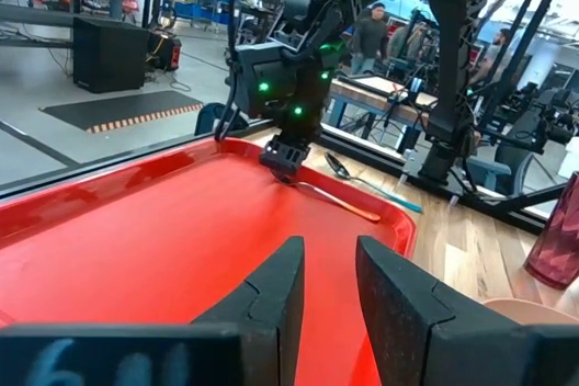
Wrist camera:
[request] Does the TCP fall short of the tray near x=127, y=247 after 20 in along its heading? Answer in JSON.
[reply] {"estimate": false}
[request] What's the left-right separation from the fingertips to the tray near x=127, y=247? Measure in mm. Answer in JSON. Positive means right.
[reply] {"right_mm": -180}
